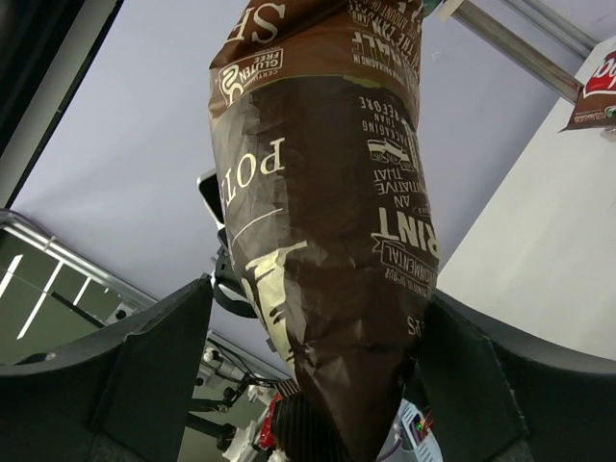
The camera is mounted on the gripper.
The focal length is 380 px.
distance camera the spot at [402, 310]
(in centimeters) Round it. 10
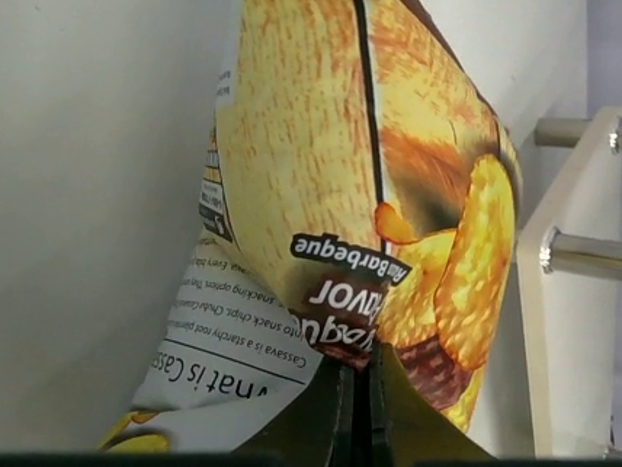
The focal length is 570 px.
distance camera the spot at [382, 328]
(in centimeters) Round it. 13
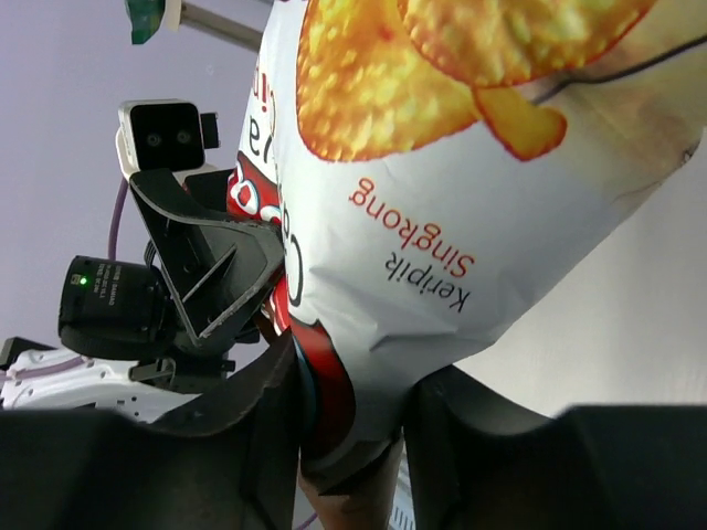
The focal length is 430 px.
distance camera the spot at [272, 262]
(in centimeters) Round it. 17
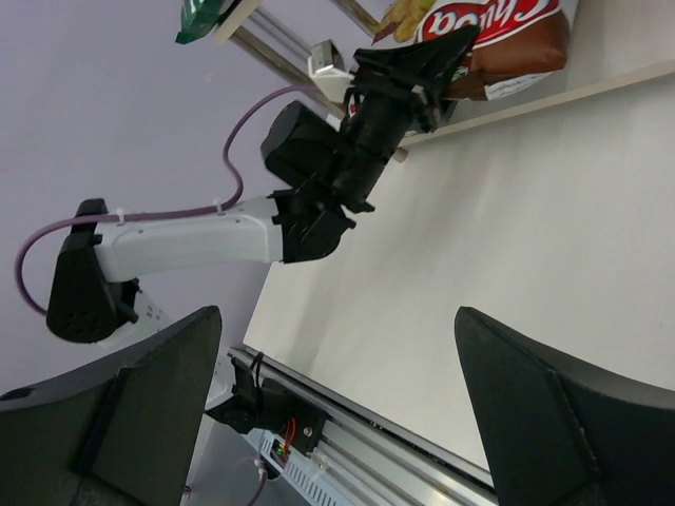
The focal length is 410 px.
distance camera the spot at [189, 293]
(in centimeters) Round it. 88
